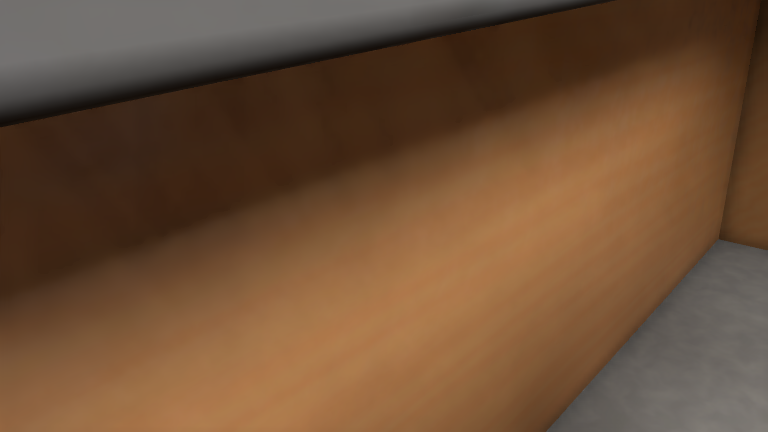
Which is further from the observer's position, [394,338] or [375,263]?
[394,338]

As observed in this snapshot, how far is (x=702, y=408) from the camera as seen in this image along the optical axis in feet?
3.051

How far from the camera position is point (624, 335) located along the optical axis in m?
1.095

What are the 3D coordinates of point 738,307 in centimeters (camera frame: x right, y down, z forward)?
(81.0, 20.9, 118.2)

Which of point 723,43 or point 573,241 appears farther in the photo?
point 723,43

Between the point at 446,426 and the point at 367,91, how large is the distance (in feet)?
1.495

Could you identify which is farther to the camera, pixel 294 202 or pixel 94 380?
pixel 294 202

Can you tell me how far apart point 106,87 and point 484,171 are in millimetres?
545

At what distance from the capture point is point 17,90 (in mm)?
78

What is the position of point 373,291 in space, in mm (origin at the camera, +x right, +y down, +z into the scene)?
(-11, 76, 521)

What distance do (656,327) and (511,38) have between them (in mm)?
855

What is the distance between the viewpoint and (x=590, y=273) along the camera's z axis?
2.927 feet

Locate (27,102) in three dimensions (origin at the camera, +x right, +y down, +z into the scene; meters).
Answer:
(-0.055, -0.018, 0.080)

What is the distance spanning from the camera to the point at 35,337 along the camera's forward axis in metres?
0.318

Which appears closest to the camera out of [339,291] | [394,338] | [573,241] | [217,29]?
[217,29]

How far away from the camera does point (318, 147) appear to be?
1.419 ft

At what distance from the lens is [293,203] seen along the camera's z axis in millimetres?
428

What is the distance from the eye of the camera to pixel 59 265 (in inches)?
12.52

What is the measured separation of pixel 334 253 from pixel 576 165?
0.452m

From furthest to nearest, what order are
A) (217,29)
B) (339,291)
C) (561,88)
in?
(561,88) > (339,291) > (217,29)

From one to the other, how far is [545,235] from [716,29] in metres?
0.673

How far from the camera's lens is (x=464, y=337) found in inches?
25.94

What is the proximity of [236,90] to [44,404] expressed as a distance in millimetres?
241
